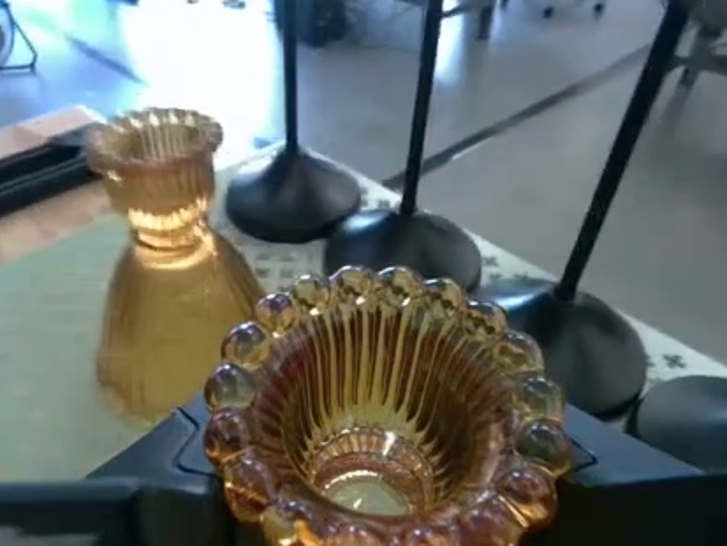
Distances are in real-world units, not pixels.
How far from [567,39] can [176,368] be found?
3.816 m

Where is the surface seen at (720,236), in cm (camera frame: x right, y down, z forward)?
(118.5, -12.1, 203.4)

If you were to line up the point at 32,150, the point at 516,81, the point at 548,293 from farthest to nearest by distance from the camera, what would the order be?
the point at 516,81 > the point at 32,150 > the point at 548,293

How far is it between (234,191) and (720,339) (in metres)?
1.735

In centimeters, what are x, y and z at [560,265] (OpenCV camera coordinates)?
(60.9, -2.5, 186.2)

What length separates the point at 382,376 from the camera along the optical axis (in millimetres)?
87

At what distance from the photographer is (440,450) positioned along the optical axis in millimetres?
86

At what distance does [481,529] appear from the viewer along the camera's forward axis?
0.061m

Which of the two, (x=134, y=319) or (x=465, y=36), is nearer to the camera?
(x=134, y=319)

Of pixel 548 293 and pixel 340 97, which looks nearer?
pixel 548 293

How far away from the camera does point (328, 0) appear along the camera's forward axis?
3212 millimetres

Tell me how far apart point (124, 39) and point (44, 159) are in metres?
3.246

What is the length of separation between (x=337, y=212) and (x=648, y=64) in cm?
14.7

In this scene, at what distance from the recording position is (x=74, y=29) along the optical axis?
135.73 inches

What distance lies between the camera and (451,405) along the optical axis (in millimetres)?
83

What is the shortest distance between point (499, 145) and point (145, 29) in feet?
7.924

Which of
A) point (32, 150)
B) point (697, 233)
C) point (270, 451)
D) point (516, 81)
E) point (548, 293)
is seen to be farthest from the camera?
point (516, 81)

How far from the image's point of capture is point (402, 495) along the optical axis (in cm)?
8.9

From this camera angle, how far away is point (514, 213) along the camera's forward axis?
2080mm

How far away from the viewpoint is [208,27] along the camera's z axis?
11.482 feet

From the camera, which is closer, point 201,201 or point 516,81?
point 201,201

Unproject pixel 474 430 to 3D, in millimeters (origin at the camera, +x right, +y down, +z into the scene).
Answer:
(15, 22, 83)

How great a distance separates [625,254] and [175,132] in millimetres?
1980
